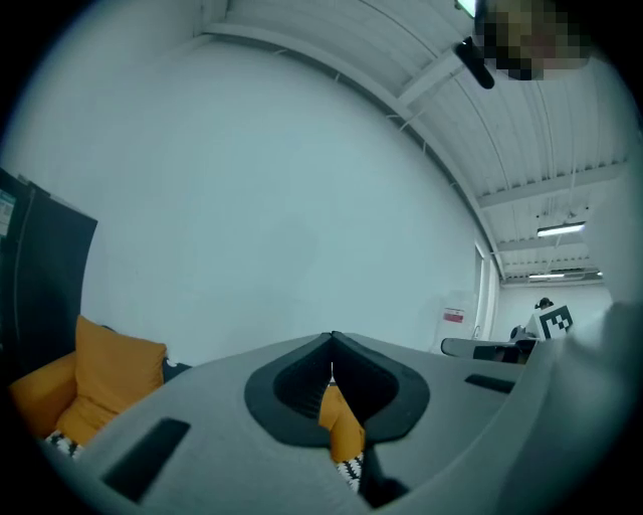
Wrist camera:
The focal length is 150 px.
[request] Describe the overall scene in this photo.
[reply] A fisheye view looks past a grey gripper into a bright room with large pale walls and a white beamed ceiling with strip lights. An orange seat with a matching cushion is at the left beside a tall dark object, and a black-and-white square marker is visible at the right. A person's pixelated face appears at the top right.
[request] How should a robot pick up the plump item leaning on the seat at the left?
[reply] Pinch it gently by an edge or corner, since it looks soft and will squash as it is gripped, then lift slowly.
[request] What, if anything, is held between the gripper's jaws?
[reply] Nothing that can be seen
[request] I need to know: is the white wall at (333, 292) nearer the camera than the spot at pixel (218, 310) is? (Y/N)
[reply] N
